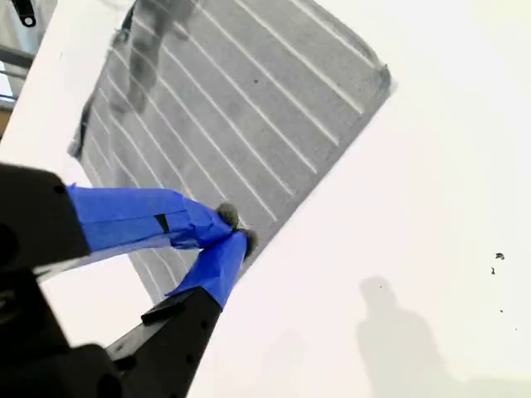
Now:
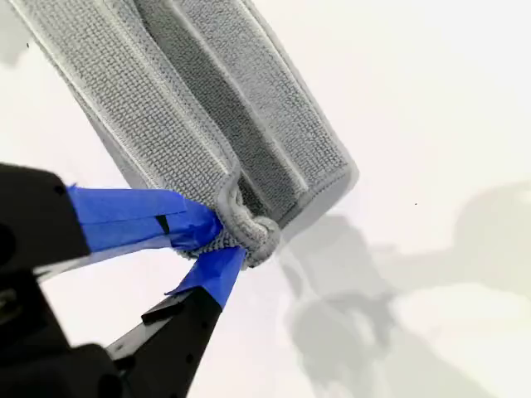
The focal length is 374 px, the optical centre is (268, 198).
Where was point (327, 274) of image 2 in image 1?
[321, 363]
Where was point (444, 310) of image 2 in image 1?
out of view
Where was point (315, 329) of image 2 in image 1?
out of view
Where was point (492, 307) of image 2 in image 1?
out of view
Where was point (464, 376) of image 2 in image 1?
out of view
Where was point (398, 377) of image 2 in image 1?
out of view
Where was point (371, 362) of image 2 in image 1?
out of view
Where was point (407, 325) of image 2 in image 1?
out of view
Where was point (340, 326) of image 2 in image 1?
out of view
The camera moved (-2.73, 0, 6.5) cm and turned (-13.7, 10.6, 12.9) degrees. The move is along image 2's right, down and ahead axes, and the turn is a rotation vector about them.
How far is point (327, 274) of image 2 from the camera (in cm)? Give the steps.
In image 1: (321, 363)
Lens distortion: small
With the camera's turn undone = (321, 363) rotated by (13.7, -10.6, -12.9) degrees = (273, 257)
Shift in x = 273 - 327 = -54 px
Pixels from centre = 273 - 268 = 5 px
Depth = (focal length * move right - pixels from centre * move ahead) / shift = (374 * (-2.73) - 5 * 6.5) / (-54) = (-1021.02 - 32.5) / (-54) = -1053.52 / (-54) = 19.5 cm
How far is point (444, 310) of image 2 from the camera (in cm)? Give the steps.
In image 1: out of view, so can't triangulate
Depth by eye: about 17.9 cm
